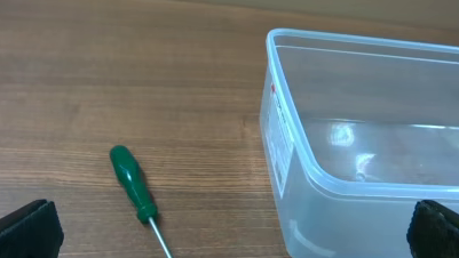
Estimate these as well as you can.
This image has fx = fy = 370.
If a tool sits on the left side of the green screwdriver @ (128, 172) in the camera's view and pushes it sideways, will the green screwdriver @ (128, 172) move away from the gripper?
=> No
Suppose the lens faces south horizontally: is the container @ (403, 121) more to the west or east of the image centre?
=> West
